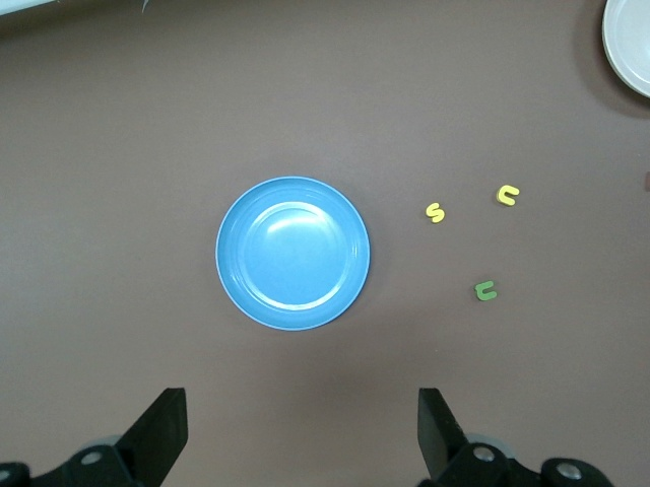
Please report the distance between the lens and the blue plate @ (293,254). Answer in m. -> 0.522 m
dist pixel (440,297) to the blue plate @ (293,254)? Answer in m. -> 0.203 m
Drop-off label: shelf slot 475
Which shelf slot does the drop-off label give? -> The label gives shelf slot 475.
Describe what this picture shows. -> A blue plate and a few small colourful letter shapes lie on a plain greyish-brown surface, with dark gripper fingers at the bottom and part of a white dish at the top right.
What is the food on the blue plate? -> There's no food; it's empty.
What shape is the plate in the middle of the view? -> Round
